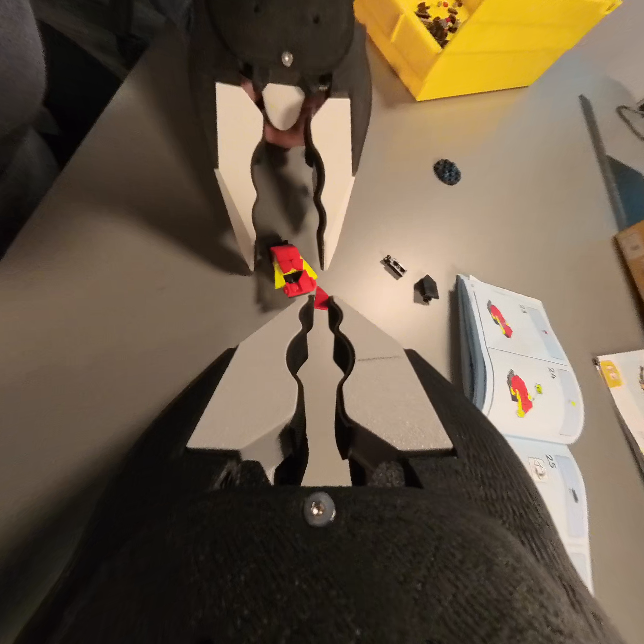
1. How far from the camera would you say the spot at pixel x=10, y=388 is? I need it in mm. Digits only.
136
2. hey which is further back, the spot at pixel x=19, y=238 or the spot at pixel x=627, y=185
spot at pixel x=627, y=185
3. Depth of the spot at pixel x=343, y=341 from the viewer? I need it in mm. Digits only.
101
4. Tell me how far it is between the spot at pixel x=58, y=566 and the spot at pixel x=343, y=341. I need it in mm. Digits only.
165
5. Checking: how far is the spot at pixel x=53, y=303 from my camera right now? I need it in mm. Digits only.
152
